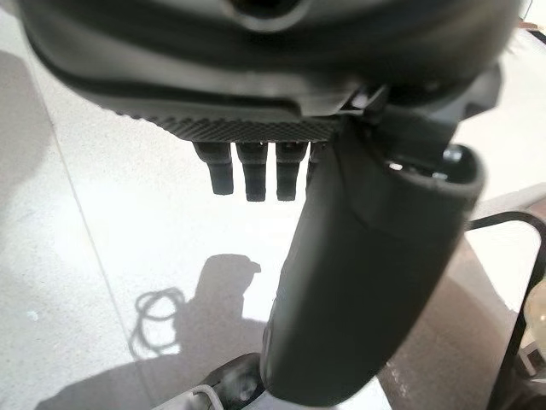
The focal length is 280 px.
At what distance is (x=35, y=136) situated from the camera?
596mm

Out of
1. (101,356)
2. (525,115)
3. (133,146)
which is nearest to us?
(101,356)

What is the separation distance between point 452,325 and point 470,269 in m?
0.137

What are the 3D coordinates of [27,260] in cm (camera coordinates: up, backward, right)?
(-10.3, -48.6, -44.3)

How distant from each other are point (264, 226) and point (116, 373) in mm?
350

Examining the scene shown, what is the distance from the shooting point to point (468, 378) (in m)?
0.495

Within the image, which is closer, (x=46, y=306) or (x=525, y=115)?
(x=46, y=306)

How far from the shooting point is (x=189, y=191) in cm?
60.1

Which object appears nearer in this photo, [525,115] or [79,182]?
[79,182]

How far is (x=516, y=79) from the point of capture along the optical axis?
102.7 cm

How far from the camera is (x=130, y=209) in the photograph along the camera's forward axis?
560 millimetres

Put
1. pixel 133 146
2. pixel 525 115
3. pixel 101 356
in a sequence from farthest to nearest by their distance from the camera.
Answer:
pixel 525 115 → pixel 133 146 → pixel 101 356

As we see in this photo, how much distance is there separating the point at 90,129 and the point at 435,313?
835 millimetres

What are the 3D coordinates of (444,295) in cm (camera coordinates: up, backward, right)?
(-19.2, -56.3, 33.5)

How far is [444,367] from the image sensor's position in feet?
1.639

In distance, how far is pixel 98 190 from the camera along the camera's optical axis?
1.858 ft

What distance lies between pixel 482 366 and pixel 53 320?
2.478 ft

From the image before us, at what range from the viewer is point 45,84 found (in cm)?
66.1

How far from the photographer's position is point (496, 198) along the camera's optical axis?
2.467ft

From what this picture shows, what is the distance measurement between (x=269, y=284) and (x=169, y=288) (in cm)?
18.4

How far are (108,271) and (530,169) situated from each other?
1133 mm

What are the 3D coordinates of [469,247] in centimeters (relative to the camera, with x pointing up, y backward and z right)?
(-10.4, -62.6, 43.1)
